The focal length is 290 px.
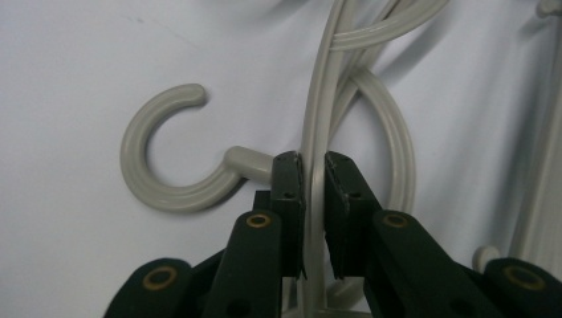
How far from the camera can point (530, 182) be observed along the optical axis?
4.27 inches

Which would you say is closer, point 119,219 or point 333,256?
point 333,256

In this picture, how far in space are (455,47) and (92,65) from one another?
19.5 centimetres

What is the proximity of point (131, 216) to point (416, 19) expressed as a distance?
0.476 feet

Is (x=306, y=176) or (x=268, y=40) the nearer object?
(x=306, y=176)

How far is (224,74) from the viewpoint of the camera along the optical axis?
15.1 cm

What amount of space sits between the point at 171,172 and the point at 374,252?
0.102 metres

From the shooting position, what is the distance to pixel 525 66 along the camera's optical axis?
0.138 m

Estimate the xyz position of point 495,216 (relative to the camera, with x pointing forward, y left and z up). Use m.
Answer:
(0.119, -0.089, -0.024)

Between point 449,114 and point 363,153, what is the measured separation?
0.171 feet

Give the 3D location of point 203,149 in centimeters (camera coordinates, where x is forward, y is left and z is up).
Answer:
(13.9, 3.8, 0.5)

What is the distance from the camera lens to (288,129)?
13.8cm

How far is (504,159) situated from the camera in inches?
4.95

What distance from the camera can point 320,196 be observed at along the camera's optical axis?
0.091 metres

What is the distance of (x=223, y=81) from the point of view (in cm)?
15.0

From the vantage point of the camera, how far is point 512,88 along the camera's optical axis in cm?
13.6

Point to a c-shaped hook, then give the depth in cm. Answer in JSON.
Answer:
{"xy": [135, 157], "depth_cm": 13.6}

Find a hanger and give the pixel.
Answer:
(316, 119)
